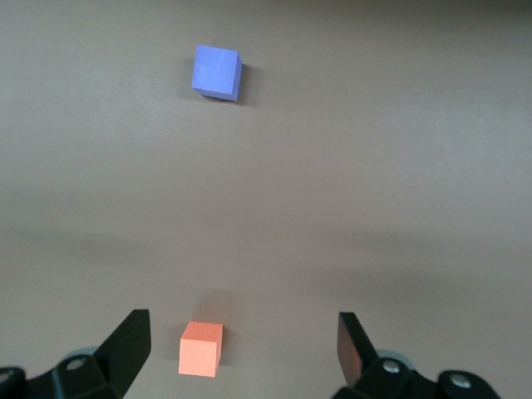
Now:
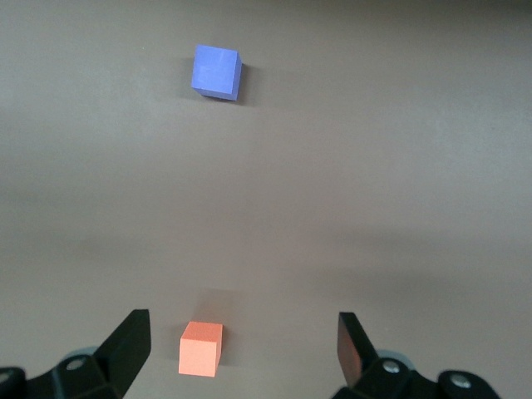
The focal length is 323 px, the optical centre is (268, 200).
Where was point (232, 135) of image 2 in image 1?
[232, 135]
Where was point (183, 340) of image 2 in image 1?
[183, 340]
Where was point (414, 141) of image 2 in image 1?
[414, 142]
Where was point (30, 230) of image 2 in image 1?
[30, 230]
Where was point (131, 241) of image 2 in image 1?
[131, 241]
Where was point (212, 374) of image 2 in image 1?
[212, 374]
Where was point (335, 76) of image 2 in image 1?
[335, 77]
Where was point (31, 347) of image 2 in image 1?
[31, 348]
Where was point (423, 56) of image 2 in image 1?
[423, 57]
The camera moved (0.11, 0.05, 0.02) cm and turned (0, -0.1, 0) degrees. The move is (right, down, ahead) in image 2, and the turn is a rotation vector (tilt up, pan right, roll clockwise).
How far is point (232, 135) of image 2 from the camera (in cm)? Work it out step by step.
In image 1: (232, 135)
Lens distortion: small
Corrected for the turn = (232, 135) rotated by (0, 0.1, 0) degrees = (233, 135)
Parallax in x = 233 - 232 = 1 px, too small to triangulate
Estimated depth ≈ 52.6 cm
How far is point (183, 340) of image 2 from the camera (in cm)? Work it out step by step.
In image 1: (183, 340)
Lens distortion: small
Corrected for the turn = (183, 340) rotated by (0, 0.1, 0) degrees = (184, 340)
Parallax in x = 184 - 183 = 1 px, too small to triangulate
Estimated depth ≈ 52.4 cm
